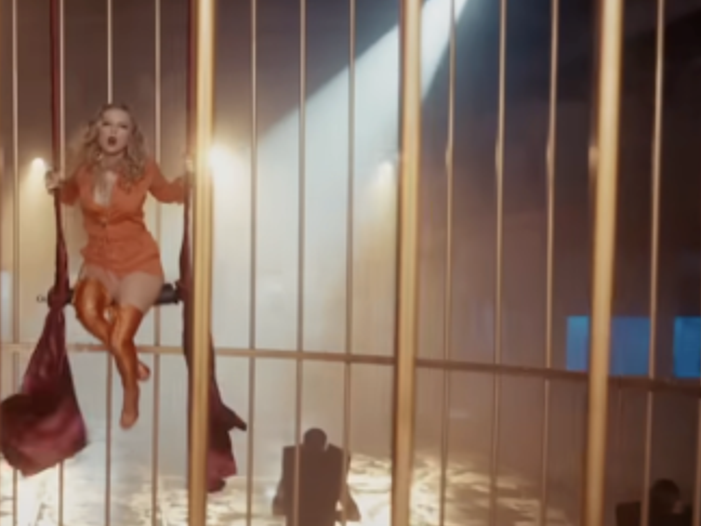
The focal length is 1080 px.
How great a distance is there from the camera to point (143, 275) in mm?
2738

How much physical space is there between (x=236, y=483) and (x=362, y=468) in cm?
147

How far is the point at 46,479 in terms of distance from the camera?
298 inches

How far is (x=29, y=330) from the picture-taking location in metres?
11.6

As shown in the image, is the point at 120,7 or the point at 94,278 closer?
the point at 94,278

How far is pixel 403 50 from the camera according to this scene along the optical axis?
93 centimetres

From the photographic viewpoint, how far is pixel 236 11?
1094 centimetres

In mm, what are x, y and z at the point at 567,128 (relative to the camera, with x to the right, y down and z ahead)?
(1804, -1155, 10138)

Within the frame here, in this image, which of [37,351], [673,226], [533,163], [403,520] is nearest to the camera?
[403,520]

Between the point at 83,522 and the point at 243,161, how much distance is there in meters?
6.64

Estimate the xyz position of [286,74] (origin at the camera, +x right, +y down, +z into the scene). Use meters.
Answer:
(-0.71, -1.99, 11.64)

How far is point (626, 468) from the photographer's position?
8821 mm

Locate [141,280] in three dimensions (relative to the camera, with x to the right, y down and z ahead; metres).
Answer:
(-0.53, 0.04, 2.73)

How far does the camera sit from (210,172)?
0.96 meters

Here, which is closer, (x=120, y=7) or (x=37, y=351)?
(x=37, y=351)

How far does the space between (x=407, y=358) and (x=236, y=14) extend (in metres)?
10.3

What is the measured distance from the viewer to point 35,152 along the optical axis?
38.9 ft

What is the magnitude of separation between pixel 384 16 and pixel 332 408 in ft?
13.3

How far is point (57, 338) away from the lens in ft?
8.31

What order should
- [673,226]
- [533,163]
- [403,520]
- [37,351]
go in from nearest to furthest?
[403,520] → [37,351] → [673,226] → [533,163]

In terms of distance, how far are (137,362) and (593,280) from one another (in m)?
2.08

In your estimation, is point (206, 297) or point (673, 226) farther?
point (673, 226)

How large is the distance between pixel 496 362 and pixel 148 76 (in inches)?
370
